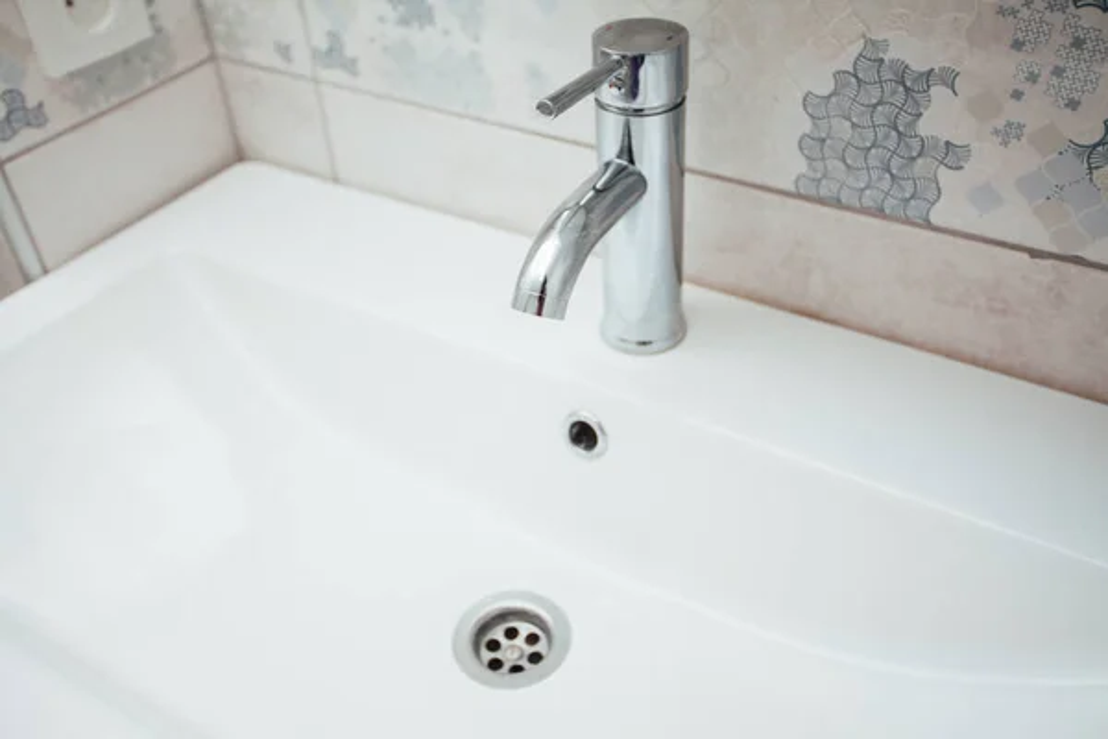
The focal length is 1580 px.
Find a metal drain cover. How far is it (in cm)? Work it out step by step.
Position in the image: (512, 640)
Opposite edges: (455, 649), (567, 630)
Apparent size = √((567 - 455)² + (649 - 630)²) = 114 px
True size ≈ 6.2 cm
Depth = focal length × true size / apparent size = 1580 × 6.2 / 114 = 85.9 cm
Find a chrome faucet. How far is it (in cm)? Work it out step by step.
Position in the image: (623, 189)
Opposite edges: (608, 340), (641, 19)
Apparent size = √((641 - 608)² + (340 - 19)²) = 323 px
True size ≈ 16.1 cm
Depth = focal length × true size / apparent size = 1580 × 16.1 / 323 = 78.8 cm
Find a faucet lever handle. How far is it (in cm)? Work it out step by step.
Position in the image: (580, 87)
Opposite edges: (540, 113), (625, 60)
Apparent size = √((625 - 540)² + (113 - 60)²) = 100 px
True size ≈ 4.7 cm
Depth = focal length × true size / apparent size = 1580 × 4.7 / 100 = 74.3 cm
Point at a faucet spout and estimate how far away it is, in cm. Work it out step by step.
Position in the image: (575, 237)
Opposite edges: (521, 311), (626, 163)
Apparent size = √((626 - 521)² + (311 - 163)²) = 181 px
True size ≈ 8.7 cm
Depth = focal length × true size / apparent size = 1580 × 8.7 / 181 = 75.9 cm
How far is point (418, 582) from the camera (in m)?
0.886
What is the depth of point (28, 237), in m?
0.949
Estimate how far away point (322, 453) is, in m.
0.956
